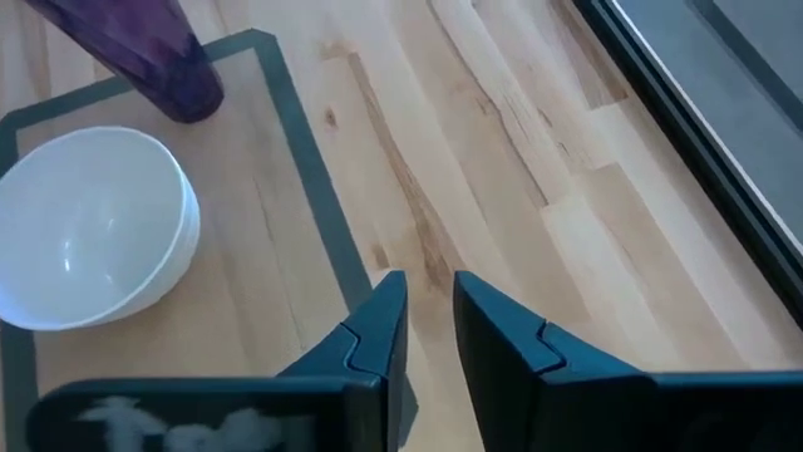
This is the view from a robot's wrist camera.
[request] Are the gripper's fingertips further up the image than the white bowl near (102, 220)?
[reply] No
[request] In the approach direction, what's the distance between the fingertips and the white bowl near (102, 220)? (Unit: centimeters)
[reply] 21.9 centimeters
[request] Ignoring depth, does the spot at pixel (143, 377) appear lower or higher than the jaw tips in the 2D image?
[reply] Lower
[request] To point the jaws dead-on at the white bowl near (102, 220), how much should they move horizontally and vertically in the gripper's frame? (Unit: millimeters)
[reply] Left 257 millimeters, down 59 millimeters
